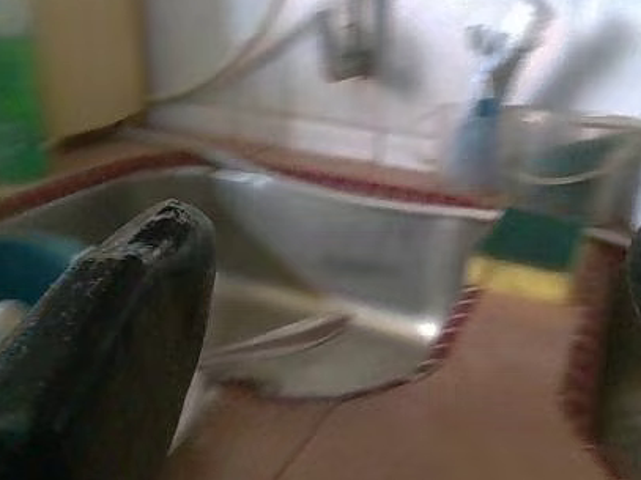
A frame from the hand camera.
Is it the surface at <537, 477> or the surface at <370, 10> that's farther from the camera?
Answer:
The surface at <370, 10>
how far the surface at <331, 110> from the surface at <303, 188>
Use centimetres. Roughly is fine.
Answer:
~11 cm
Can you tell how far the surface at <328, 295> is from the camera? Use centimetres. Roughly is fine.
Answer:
~67 cm
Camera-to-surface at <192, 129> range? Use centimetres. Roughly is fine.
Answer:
~79 cm
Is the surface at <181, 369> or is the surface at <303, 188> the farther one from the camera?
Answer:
The surface at <303, 188>
